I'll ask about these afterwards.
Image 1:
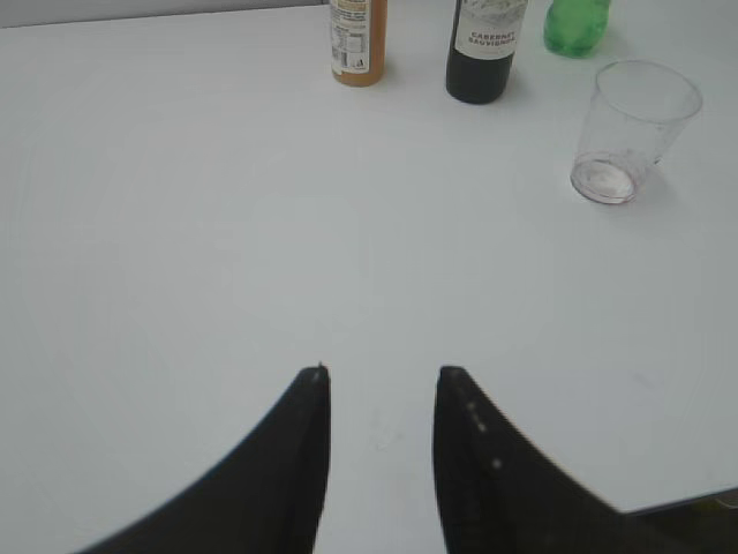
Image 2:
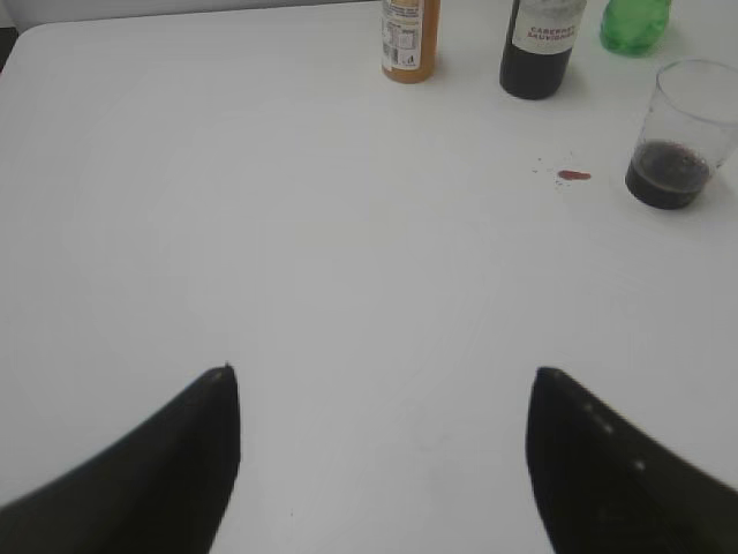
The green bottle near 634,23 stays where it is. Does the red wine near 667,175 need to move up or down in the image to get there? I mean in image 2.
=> Up.
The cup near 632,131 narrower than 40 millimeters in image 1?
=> No.
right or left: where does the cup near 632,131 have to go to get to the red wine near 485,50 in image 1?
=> Left.
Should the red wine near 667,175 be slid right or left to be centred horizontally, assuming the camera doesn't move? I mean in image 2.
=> Left.
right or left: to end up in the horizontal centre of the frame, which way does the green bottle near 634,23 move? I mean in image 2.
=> Left.
